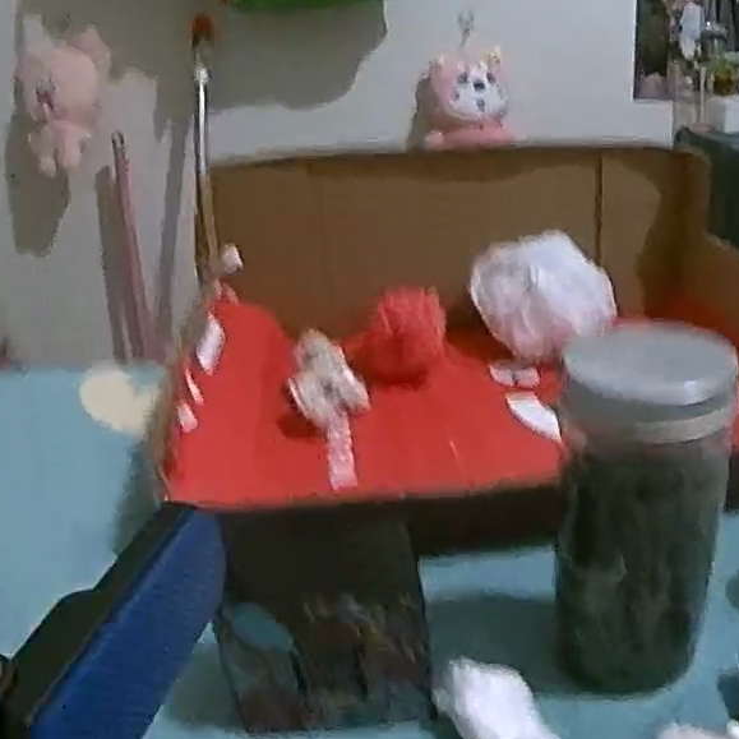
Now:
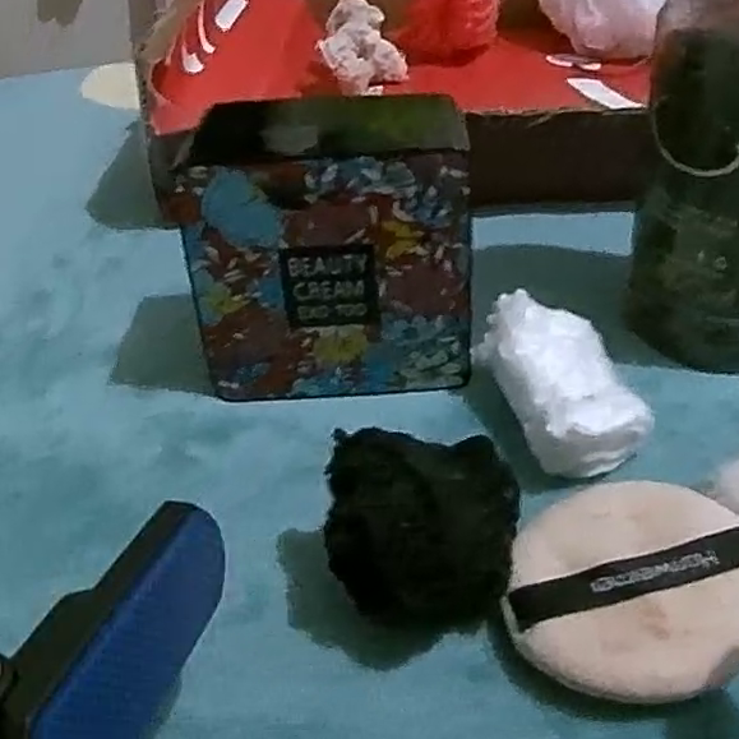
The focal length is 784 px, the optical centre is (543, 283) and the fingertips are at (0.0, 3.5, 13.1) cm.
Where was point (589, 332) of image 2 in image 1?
[519, 684]
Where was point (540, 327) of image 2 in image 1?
[483, 686]
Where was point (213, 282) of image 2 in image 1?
[240, 668]
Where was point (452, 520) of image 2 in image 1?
out of view
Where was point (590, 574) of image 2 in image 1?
out of view
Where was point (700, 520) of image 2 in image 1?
out of view
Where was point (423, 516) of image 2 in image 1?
out of view
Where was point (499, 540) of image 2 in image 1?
out of view
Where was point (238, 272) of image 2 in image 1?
[259, 662]
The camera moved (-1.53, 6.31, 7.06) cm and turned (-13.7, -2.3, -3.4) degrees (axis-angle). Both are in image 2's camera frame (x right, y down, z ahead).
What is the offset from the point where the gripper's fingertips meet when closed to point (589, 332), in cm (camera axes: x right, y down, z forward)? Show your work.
Same point in image 1: (519, 684)
Lens distortion: too large to triangulate
Depth ~ 19.5 cm
Right of the camera = (x - centre x) * depth / focal length = (589 - 543) * 19.5 / 784 = 1.1 cm
Down from the camera = (y - centre y) * depth / focal length = (332 - 283) * 19.5 / 784 = 1.2 cm
From the fingertips = (right, down, depth) - fingertips = (1.1, 1.2, 19.5) - (0.0, 3.5, 13.1) = (1.1, -2.3, 6.4) cm
Is that point where the fingertips would close? no
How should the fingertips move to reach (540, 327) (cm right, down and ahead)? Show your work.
Same point in image 1: (483, 686)
Lens distortion: too large to triangulate
Depth ~ 18.9 cm
Right of the camera = (x - centre x) * depth / focal length = (540 - 543) * 18.9 / 784 = -0.1 cm
Down from the camera = (y - centre y) * depth / focal length = (327 - 283) * 18.9 / 784 = 1.1 cm
From the fingertips = (right, down, depth) - fingertips = (-0.1, 1.1, 18.9) - (0.0, 3.5, 13.1) = (-0.1, -2.4, 5.8) cm
Is that point where the fingertips would close? no
